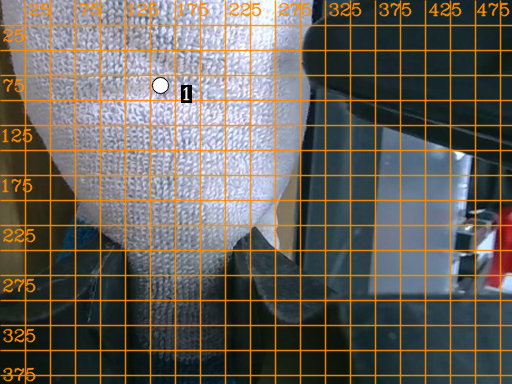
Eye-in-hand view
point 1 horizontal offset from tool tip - Left 3 mm.
